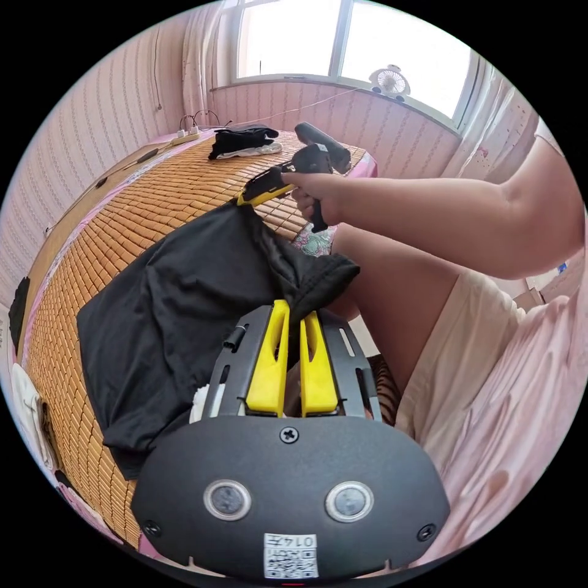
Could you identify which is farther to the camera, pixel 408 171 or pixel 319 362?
pixel 408 171

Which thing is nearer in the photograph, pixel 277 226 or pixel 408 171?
pixel 277 226

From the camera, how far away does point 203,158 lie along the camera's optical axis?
63.0 cm

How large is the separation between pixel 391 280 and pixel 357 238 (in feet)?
0.43

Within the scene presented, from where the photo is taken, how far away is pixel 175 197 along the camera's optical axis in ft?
1.53

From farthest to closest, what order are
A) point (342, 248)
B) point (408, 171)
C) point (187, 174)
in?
point (408, 171) → point (187, 174) → point (342, 248)

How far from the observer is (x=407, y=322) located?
24.4cm

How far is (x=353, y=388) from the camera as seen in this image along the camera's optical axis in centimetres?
6.4

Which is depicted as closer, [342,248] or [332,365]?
[332,365]

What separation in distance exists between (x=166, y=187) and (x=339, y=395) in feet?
2.85

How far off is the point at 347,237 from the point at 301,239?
11.2cm

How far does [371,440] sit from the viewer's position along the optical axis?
4.2cm

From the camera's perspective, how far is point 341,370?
72 mm

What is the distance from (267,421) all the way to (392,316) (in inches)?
11.23

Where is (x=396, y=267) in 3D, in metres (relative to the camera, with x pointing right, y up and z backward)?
(0.172, 0.054, -0.264)

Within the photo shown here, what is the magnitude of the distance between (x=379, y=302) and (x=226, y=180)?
2.069ft

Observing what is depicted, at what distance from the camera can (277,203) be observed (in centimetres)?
46.1

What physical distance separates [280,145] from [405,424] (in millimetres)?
1059

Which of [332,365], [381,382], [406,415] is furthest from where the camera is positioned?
[381,382]

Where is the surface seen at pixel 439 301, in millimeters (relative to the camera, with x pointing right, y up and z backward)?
(208, -4, -199)

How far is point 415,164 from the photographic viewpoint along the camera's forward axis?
3.641ft

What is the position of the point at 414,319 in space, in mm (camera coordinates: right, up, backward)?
(185, -32, -232)

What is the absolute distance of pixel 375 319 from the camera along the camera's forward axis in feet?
1.04
